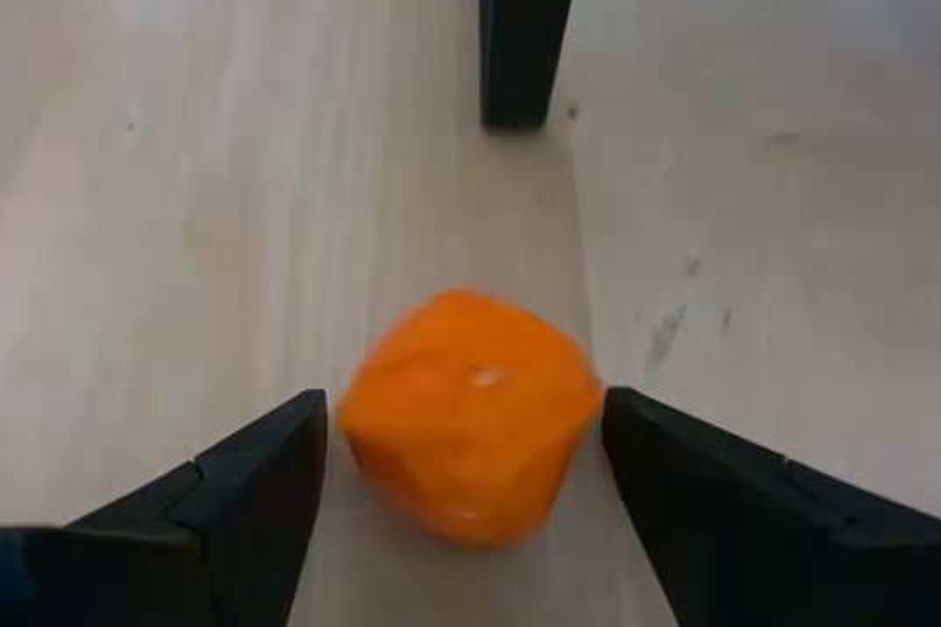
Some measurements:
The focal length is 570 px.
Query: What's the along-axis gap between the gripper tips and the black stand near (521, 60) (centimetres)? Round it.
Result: around 4 cm
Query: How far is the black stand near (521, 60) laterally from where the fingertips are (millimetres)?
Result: right by 14 mm
